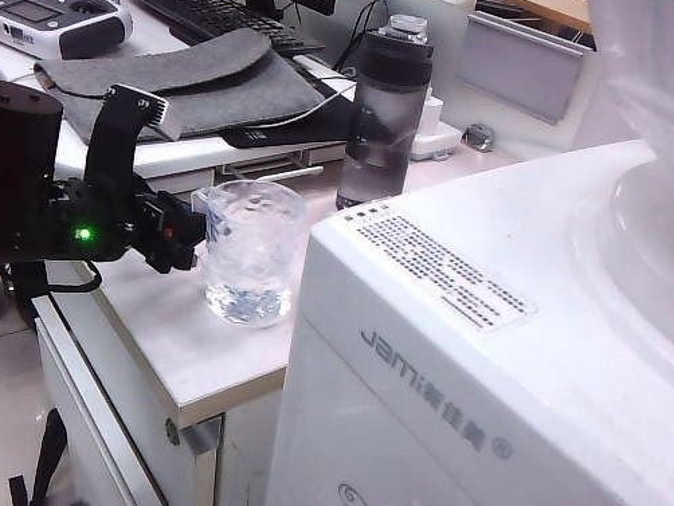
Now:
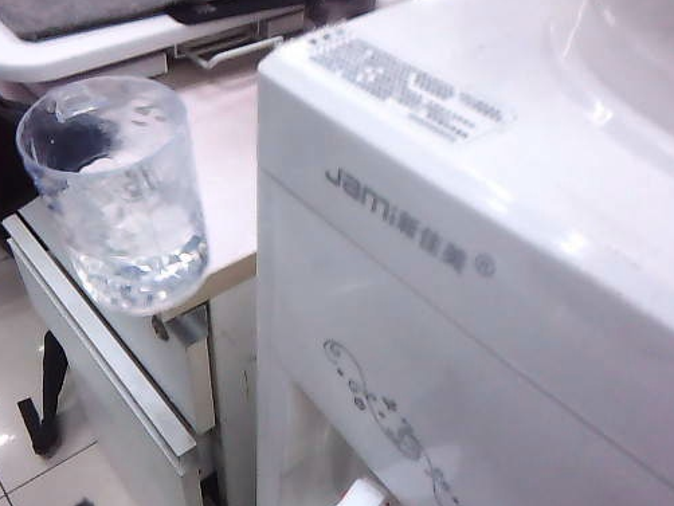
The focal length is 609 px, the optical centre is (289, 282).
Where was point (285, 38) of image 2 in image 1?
[325, 169]
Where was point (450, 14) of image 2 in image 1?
[483, 200]
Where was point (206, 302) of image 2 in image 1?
[222, 413]
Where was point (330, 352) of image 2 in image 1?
[344, 495]
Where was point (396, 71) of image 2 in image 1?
[432, 253]
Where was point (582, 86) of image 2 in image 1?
[598, 288]
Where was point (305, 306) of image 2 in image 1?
[324, 446]
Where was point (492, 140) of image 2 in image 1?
[514, 331]
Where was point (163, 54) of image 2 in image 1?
[211, 170]
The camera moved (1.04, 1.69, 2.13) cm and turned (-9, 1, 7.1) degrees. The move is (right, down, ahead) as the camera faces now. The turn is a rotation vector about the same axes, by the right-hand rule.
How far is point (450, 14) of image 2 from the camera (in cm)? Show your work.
Same point in image 1: (483, 200)
Lens distortion: small
Corrected for the turn = (483, 200) rotated by (9, -1, -7.1) degrees = (460, 77)
Parallax in y = 77 - 14 = 63 px
Pixels from centre = 77 - 282 = -205 px
Depth = (focal length * move down - pixels from centre * move ahead) / parallax = (609 * 1.69 - (-205) * 2.13) / 63 = (1029.21 - (-436.65)) / 63 = 1465.86 / 63 = 23.3 cm
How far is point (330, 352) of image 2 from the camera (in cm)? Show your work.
Same point in image 1: (344, 495)
Lens distortion: small
Corrected for the turn = (344, 495) rotated by (9, -1, -7.1) degrees = (350, 385)
Parallax in y = 385 - 352 = 33 px
Pixels from centre = 385 - 282 = 103 px
Depth = (focal length * move down - pixels from centre * move ahead) / parallax = (609 * 1.69 - 103 * 2.13) / 33 = (1029.21 - 219.39) / 33 = 809.82 / 33 = 24.5 cm
